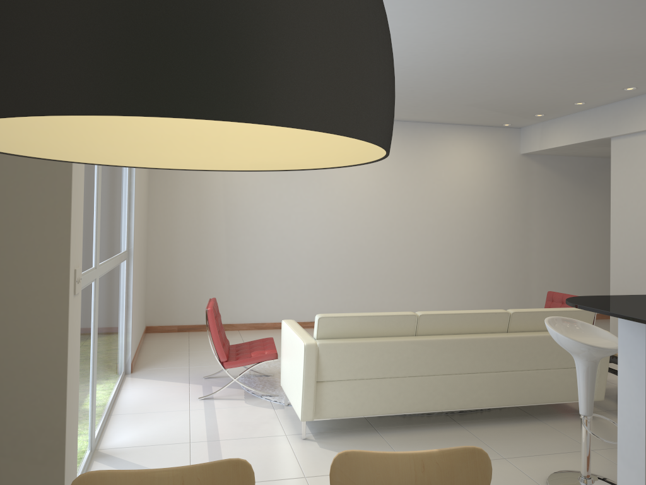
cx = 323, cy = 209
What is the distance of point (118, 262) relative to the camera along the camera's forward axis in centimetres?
500

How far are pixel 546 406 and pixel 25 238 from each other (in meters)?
4.49

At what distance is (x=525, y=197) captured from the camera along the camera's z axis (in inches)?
364

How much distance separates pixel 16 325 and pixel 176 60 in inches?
79.4

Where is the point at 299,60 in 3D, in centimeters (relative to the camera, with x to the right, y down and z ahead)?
(-2, -15, 56)

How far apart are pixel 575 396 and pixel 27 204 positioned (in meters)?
4.33

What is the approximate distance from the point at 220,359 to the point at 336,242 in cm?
374

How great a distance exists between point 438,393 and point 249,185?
15.4ft

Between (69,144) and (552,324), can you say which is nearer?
(69,144)

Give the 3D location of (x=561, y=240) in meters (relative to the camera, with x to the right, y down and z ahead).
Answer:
(4.02, 0.53, 9.40)

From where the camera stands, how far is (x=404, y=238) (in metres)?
8.73

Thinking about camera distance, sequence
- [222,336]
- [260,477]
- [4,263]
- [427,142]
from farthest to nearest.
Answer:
[427,142], [222,336], [260,477], [4,263]

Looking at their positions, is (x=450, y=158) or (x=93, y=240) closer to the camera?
(x=93, y=240)

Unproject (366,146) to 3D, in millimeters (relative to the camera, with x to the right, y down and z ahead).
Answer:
(72, -102, 912)

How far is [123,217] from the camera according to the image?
17.8 feet

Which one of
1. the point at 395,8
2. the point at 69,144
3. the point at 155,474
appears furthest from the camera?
the point at 395,8

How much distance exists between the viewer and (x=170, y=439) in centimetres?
406

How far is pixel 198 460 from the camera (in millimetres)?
3731

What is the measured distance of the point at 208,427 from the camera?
170 inches

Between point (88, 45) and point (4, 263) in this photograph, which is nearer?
point (88, 45)

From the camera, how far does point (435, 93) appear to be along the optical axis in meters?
6.86

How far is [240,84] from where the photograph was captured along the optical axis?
1.75 ft

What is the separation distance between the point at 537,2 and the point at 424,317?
243cm
